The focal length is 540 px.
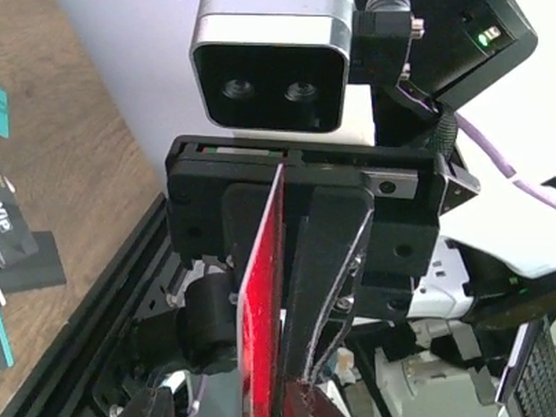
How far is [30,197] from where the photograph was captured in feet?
1.623

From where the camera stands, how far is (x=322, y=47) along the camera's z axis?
13.9 centimetres

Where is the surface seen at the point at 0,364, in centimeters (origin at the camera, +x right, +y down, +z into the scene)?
(-21.4, 12.0, 39.4)

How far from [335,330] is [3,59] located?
0.492m

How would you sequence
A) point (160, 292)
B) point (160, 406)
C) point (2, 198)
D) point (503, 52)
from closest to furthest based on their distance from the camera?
point (160, 406)
point (503, 52)
point (2, 198)
point (160, 292)

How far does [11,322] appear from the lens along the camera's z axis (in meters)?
0.421

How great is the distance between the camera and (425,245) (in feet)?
0.703

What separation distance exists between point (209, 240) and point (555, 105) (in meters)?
0.611

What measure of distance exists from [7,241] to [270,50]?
1.288ft

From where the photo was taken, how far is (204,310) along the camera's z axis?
498 mm

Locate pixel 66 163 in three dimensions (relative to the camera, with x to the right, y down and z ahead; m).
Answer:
(-0.230, -0.050, 0.569)

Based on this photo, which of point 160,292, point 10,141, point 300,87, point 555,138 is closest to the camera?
point 300,87

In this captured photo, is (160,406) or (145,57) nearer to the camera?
(160,406)

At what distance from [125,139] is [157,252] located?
16.1 cm

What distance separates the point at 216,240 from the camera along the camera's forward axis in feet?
0.674

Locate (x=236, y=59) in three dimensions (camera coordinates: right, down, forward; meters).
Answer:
(-0.011, -0.039, 0.143)

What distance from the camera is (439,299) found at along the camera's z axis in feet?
1.609

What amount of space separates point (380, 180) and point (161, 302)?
1.599ft

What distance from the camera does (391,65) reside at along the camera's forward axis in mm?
159

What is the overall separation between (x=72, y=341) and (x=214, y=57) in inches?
16.29

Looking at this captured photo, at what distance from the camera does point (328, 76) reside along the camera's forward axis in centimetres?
14.9

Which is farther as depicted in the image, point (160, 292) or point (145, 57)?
point (145, 57)

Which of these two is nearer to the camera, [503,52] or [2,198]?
[503,52]
